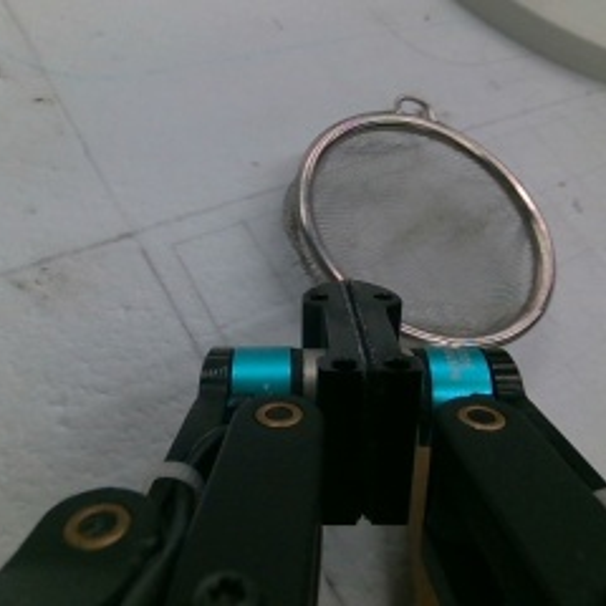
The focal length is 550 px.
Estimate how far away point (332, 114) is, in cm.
17.2
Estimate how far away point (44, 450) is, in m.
0.102
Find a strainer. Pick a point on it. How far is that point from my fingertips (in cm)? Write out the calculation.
Where the fingertips would meet: pixel (339, 339), depth ≈ 11.4 cm
Strainer: pixel (412, 218), depth ≈ 15.8 cm
Ahead = object depth - fingertip depth = 15.8 - 11.4 = 4.4 cm
Right of the fingertips ≈ 2.5 cm
Down from the fingertips ≈ -3.2 cm
Straight-line distance = √(ahead² + right² + down²) = √(4.4² + 2.5² + (-3.2)²) = 6.0 cm
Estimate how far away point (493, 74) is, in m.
0.207
